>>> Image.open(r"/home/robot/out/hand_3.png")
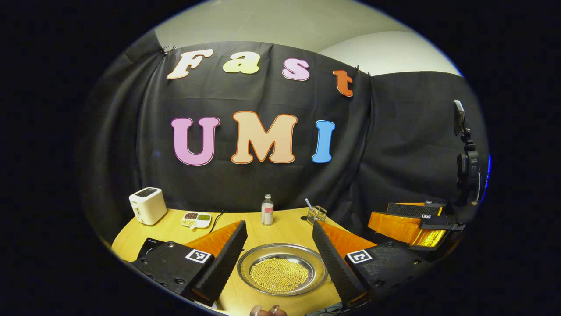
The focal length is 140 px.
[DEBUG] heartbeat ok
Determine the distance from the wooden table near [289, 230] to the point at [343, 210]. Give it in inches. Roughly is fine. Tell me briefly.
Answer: distance from the wooden table near [289, 230] to the point at [343, 210] is roughly 22 inches
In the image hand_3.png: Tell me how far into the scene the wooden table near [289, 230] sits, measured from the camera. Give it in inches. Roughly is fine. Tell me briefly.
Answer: The wooden table near [289, 230] appears at a camera distance of 23 inches.
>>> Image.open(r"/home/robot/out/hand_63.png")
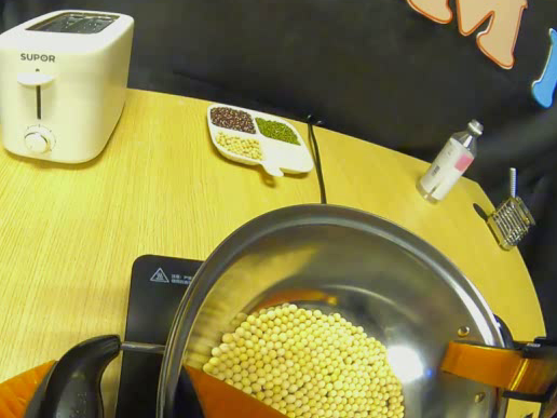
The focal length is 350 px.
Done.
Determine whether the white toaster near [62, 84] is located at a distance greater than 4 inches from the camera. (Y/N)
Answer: Y
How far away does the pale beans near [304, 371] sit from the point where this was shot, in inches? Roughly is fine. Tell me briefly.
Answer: From the lens, the pale beans near [304, 371] is about 8 inches away.
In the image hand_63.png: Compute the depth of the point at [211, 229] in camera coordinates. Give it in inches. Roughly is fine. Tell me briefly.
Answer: The distance from the camera to the point at [211, 229] is 14 inches.
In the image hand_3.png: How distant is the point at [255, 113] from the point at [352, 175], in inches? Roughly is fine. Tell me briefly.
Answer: Straight-line distance, the point at [352, 175] to the point at [255, 113]: 30 inches.
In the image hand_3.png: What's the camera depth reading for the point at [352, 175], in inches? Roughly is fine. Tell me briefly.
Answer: In camera coordinates, the point at [352, 175] has a depth of 34 inches.
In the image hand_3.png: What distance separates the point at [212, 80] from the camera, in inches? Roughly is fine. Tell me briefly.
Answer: The z-distance from the camera to the point at [212, 80] is 23 inches.
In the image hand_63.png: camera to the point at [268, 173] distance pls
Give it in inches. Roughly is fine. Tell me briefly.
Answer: The point at [268, 173] is at a depth of 17 inches.
